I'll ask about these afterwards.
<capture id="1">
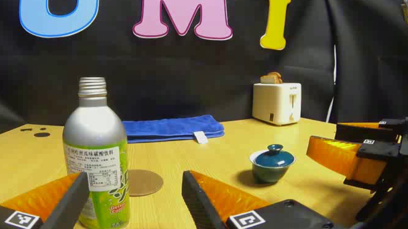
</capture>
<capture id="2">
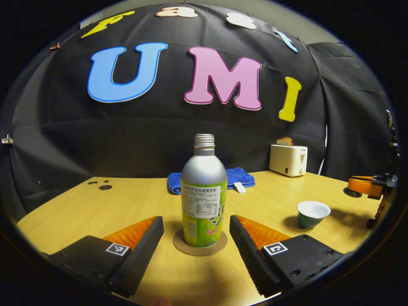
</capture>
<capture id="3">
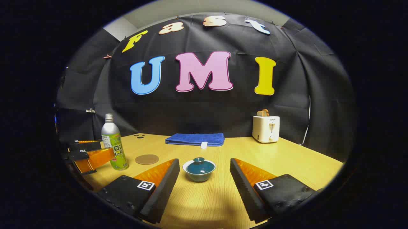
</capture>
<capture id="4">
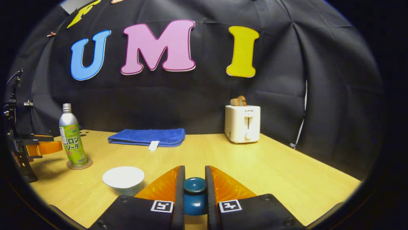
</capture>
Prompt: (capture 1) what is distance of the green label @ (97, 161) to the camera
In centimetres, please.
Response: 14.0 cm.

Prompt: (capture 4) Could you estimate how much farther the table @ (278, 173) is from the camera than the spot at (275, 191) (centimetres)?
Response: 7.2 cm.

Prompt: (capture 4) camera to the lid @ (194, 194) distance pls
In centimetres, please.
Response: 9.1 cm.

